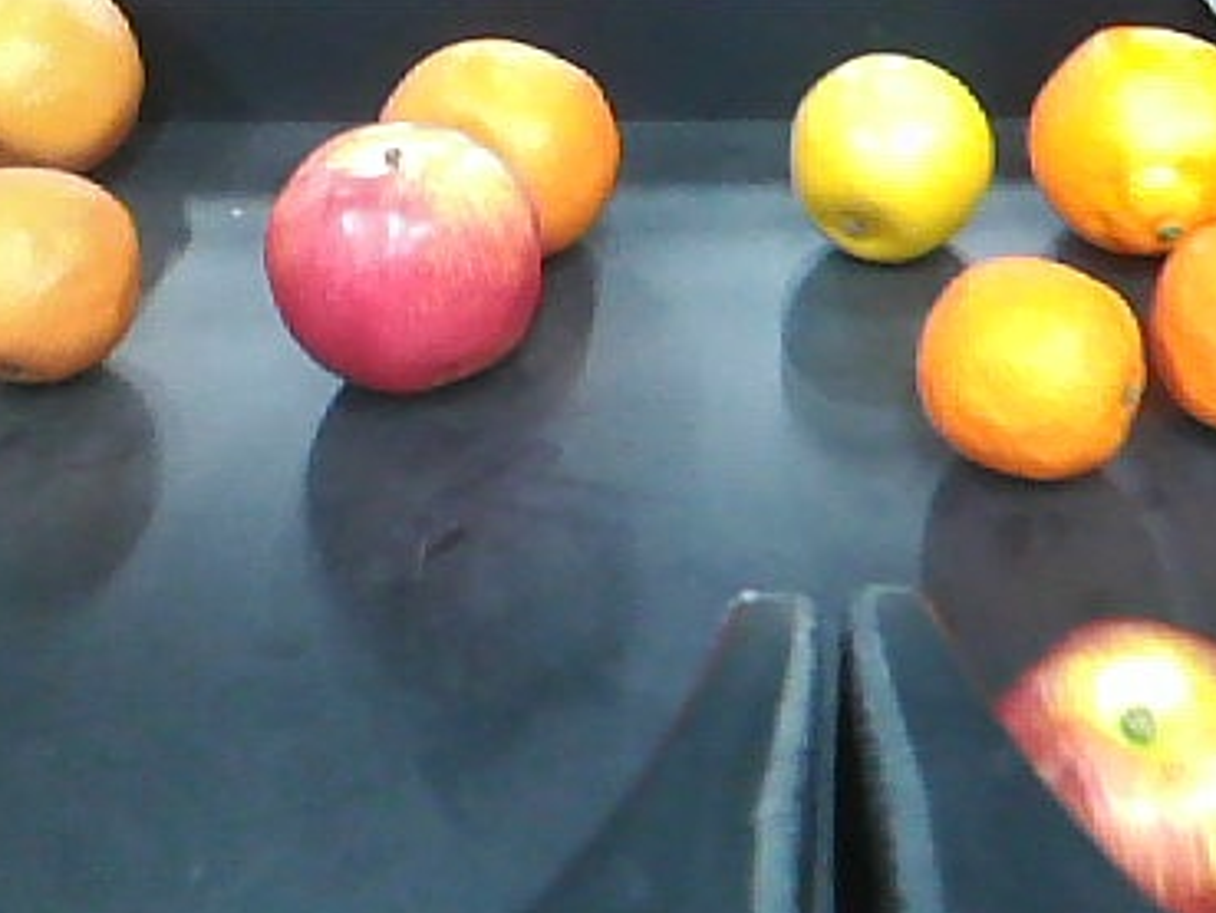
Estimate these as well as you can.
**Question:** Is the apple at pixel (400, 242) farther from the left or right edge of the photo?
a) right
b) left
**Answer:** a

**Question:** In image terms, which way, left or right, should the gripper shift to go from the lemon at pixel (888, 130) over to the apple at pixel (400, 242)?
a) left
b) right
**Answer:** a

